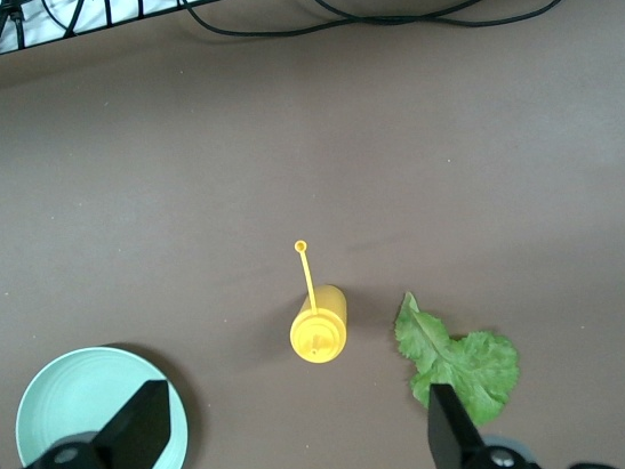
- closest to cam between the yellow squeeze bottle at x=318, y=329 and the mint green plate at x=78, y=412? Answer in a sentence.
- Comparing the yellow squeeze bottle at x=318, y=329 and the mint green plate at x=78, y=412, the smaller distance from the camera belongs to the yellow squeeze bottle.
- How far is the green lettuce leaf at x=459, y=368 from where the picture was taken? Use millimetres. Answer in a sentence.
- From the viewpoint of this photo, the green lettuce leaf at x=459, y=368 is 488 millimetres away.
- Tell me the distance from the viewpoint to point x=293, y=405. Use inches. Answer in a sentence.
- The z-distance from the camera to point x=293, y=405 is 20.4 inches.
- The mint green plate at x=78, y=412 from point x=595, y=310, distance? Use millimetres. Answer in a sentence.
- The straight-line distance between the mint green plate at x=78, y=412 and point x=595, y=310 is 615 millimetres.
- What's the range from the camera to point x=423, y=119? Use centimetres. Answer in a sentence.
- The z-distance from the camera to point x=423, y=119 is 49.6 centimetres.
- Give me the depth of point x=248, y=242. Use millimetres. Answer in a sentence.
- The distance from the camera to point x=248, y=242 is 517 millimetres.
